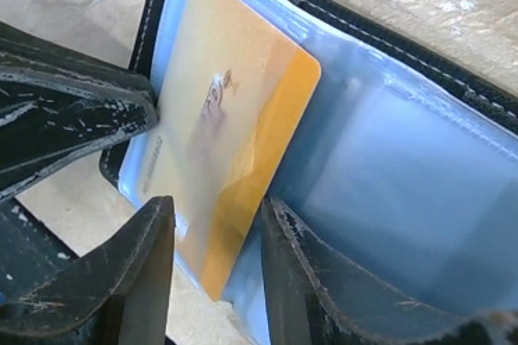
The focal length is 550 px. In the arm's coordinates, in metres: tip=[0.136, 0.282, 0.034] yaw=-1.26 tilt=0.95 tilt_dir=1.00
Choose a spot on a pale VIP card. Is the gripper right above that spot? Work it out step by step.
Pale VIP card: at (240, 83)
Going straight down, the gripper lands at: (232, 203)
Offset right in the picture: about 0.003 m
Offset up in the picture: about 0.035 m
Picture right, in the arm's axes = (cos(yaw), sin(yaw)) = (cos(-1.26), sin(-1.26)) = (0.306, -0.952)
Picture up, in the arm's axes = (-sin(yaw), cos(yaw)) = (0.952, 0.306)
Move = offset right * picture right + offset up * picture up = 0.003 * (0.306, -0.952) + 0.035 * (0.952, 0.306) = (0.034, 0.008) m
New position = tip + move = (0.136, 0.282) + (0.034, 0.008) = (0.170, 0.290) m
Distance to move = sqrt(0.034^2 + 0.008^2) = 0.035 m
Lined up (within 0.02 m)? 0.035 >= 0.02, so no
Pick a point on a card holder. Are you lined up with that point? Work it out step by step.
Card holder: at (454, 190)
Going straight down, the gripper lands at: (232, 203)
Offset right in the picture: about 0.058 m
Offset up in the picture: about 0.015 m
Picture right, in the arm's axes = (cos(yaw), sin(yaw)) = (cos(-1.26), sin(-1.26)) = (0.306, -0.952)
Picture up, in the arm's axes = (-sin(yaw), cos(yaw)) = (0.952, 0.306)
Move = offset right * picture right + offset up * picture up = 0.058 * (0.306, -0.952) + 0.015 * (0.952, 0.306) = (0.032, -0.051) m
New position = tip + move = (0.136, 0.282) + (0.032, -0.051) = (0.168, 0.231) m
Distance to move = sqrt(0.032^2 + (-0.051)^2) = 0.060 m
Lined up (within 0.02 m)? 0.060 >= 0.02, so no
